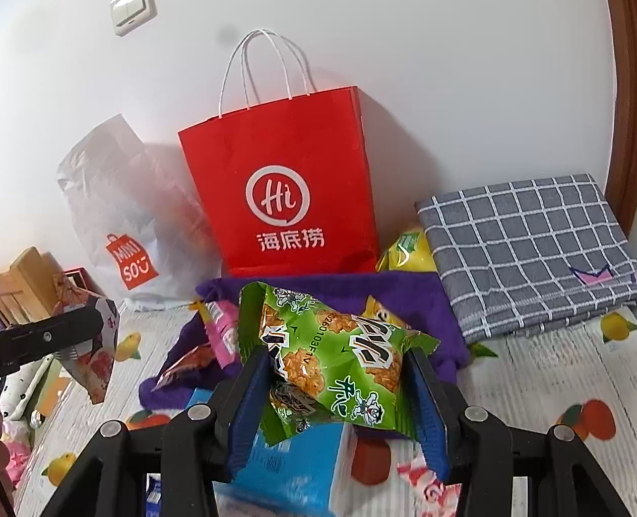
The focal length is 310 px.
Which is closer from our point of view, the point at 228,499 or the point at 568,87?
the point at 228,499

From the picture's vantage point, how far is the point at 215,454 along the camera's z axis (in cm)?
6.0

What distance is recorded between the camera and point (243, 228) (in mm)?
420

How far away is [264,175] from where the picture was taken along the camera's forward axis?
0.368m

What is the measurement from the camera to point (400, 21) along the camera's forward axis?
1.045ft

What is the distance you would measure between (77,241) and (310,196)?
68.2 centimetres

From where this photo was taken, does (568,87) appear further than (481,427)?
Yes

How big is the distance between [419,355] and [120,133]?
0.466m

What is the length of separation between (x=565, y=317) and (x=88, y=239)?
28.18 inches

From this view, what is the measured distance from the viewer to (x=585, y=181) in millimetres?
361

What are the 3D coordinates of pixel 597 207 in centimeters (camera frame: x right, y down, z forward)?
(44.7, -9.1, 34.6)

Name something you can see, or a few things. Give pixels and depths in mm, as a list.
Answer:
- green rice-cracker packet (331,360): 96 mm
- folded grey checked cloth (533,244): 359 mm
- yellow packet (407,248): 414 mm

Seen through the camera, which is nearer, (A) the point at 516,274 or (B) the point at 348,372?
(B) the point at 348,372

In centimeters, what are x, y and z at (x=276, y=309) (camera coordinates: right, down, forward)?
(-1.6, 2.0, 11.9)

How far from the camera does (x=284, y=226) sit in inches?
16.00

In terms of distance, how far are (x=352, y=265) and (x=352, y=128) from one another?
0.183 m

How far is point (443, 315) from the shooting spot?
32.4 centimetres

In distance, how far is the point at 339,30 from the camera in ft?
1.111
